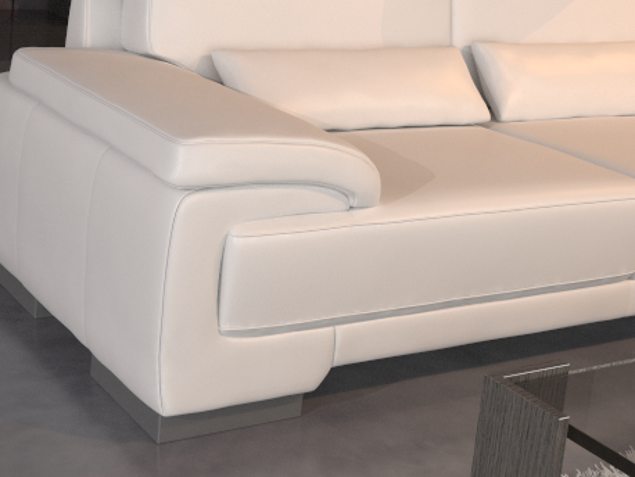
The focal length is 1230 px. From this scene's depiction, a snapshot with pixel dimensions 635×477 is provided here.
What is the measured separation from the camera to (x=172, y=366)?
2011 millimetres

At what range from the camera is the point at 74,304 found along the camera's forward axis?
2.26 metres

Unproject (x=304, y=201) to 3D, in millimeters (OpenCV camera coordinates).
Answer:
(-22, -62, 2054)

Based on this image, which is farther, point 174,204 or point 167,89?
point 167,89

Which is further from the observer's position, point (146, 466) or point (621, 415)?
point (146, 466)

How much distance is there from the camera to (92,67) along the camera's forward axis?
2315 millimetres

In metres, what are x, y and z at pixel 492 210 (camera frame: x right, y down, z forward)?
(0.32, -0.05, 2.27)

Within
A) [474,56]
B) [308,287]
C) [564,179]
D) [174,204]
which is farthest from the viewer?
[474,56]

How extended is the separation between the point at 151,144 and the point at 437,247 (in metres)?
0.57

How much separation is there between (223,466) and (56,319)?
0.66 metres

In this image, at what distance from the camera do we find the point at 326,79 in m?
2.62

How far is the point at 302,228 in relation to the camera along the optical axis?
204 centimetres

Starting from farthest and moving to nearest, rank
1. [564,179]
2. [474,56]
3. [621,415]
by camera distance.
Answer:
[474,56] → [564,179] → [621,415]

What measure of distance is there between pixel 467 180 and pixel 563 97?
0.79 m

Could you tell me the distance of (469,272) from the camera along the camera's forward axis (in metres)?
2.29

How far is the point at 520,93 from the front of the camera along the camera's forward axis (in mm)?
2940

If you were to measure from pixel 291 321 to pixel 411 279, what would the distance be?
9.7 inches

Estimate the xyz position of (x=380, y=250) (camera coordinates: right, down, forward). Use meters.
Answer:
(0.11, 0.02, 2.14)

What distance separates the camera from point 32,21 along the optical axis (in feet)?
14.1

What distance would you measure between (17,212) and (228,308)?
0.66 m

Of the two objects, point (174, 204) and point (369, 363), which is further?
point (369, 363)

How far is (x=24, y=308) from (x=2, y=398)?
42 cm

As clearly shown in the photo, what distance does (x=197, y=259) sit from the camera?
1.97 meters
